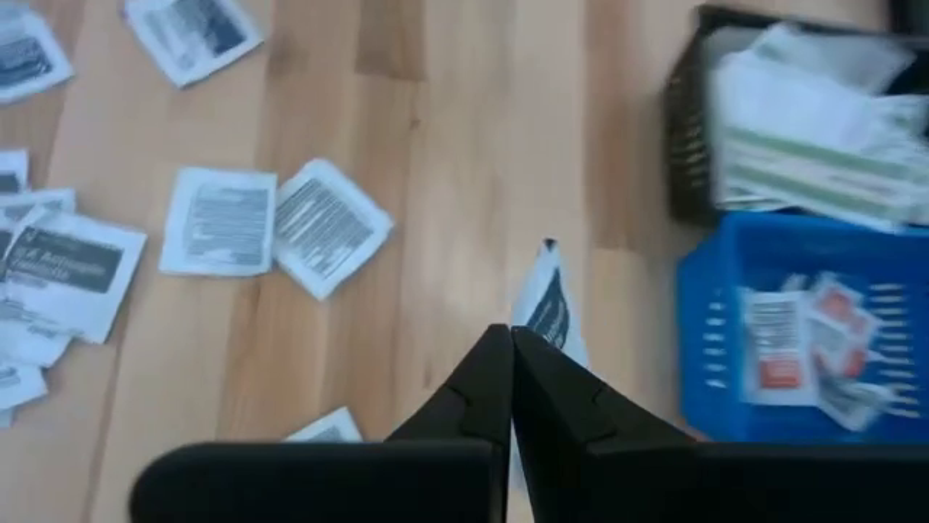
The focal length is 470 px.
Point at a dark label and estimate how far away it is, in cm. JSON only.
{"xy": [66, 260], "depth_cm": 19.8}
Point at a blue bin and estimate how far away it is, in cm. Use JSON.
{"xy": [762, 247], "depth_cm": 24.0}
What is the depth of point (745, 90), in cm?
23.9
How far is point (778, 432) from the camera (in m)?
0.25
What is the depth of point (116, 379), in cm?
20.5
